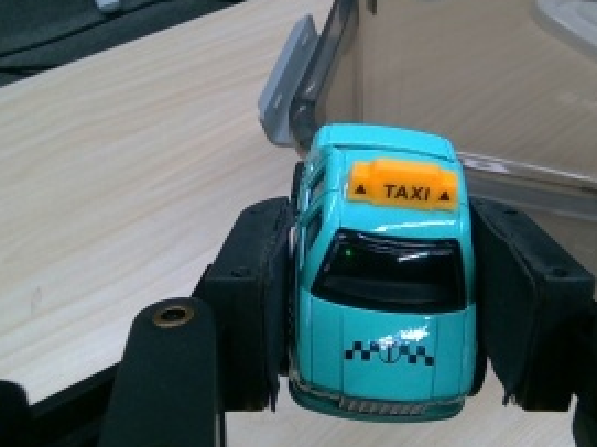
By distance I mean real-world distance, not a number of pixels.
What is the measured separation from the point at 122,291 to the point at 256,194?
0.108 metres

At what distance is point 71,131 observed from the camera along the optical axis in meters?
0.389

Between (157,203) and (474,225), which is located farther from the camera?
(157,203)

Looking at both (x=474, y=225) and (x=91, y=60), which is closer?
(x=474, y=225)

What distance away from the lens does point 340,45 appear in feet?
0.782

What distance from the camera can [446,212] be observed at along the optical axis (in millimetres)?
90

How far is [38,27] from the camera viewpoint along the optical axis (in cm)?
159.8

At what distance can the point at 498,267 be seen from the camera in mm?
83

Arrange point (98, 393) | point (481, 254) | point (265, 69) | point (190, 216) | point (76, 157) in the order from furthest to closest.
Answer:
point (265, 69) → point (76, 157) → point (190, 216) → point (481, 254) → point (98, 393)

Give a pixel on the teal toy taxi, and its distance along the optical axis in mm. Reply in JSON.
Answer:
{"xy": [380, 274], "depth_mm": 88}

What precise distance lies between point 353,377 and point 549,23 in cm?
26.5

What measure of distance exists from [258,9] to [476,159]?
27.4 cm

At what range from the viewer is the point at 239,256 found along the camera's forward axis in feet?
0.272

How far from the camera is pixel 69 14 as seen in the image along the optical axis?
5.372 feet

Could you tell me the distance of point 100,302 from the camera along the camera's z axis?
0.300 metres

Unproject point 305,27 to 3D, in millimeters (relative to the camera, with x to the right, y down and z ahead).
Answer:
(4, -111, 268)

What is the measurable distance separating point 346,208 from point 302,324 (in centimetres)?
2.3

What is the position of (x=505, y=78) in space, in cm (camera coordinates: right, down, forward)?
(13.4, -9.4, 29.6)
